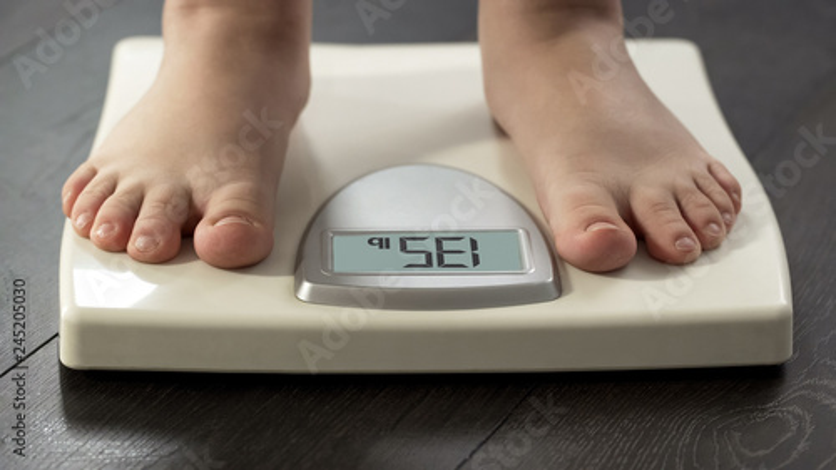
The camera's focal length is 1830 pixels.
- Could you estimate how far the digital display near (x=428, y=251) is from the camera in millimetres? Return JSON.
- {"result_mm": 760}
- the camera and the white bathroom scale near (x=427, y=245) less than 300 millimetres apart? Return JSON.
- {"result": false}
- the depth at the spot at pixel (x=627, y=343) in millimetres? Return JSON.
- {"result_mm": 735}
